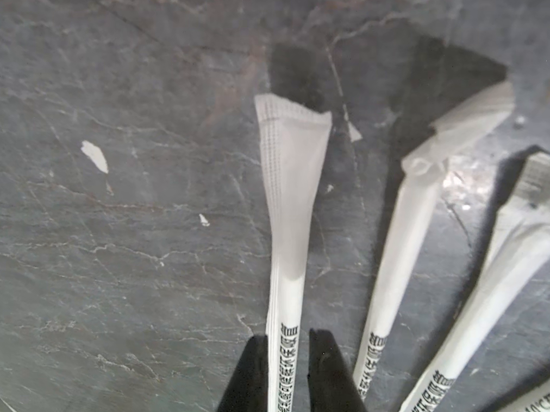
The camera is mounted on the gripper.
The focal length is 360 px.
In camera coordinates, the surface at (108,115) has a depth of 9.0 cm.
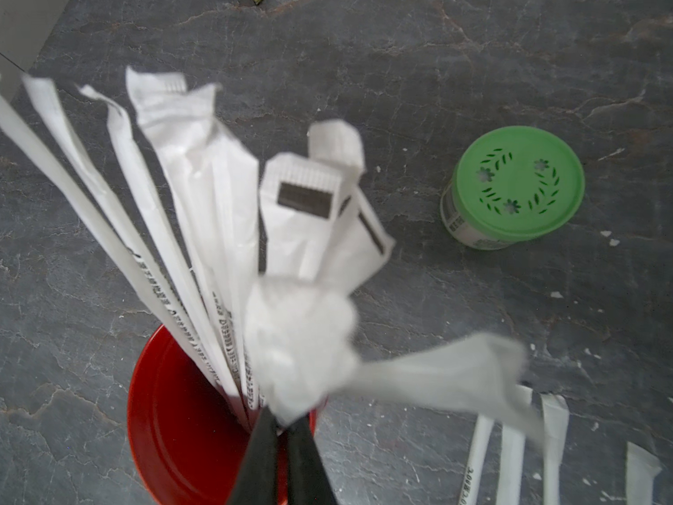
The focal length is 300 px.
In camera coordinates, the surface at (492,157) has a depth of 21.1 cm.
